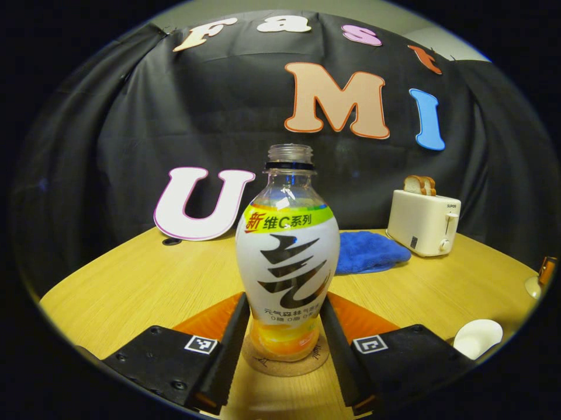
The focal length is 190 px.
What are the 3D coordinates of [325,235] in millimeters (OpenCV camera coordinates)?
(23, 15, 92)

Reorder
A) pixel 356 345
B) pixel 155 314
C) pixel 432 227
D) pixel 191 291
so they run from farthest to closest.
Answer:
pixel 432 227
pixel 191 291
pixel 155 314
pixel 356 345

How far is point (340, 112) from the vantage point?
50.8cm

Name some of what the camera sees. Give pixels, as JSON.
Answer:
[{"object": "uncapped water bottle", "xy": [286, 251]}, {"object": "teacup", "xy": [477, 338]}, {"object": "round cork coaster", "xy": [315, 359]}]

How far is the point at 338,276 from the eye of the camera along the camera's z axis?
30.2cm

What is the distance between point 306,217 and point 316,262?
2.7 cm

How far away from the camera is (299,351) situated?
4.54 inches

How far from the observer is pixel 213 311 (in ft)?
0.339

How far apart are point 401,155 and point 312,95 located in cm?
38.3

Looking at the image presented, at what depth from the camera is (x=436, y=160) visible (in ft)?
1.664

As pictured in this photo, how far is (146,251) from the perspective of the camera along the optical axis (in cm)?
35.1

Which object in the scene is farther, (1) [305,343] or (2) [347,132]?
(2) [347,132]

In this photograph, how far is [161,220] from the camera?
463 mm

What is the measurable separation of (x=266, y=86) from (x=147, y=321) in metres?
0.715

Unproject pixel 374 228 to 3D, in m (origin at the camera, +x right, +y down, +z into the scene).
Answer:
(0.343, 0.078, 0.621)

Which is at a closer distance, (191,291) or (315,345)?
(315,345)

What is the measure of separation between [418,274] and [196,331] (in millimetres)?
382

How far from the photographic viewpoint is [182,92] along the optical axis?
0.471 meters
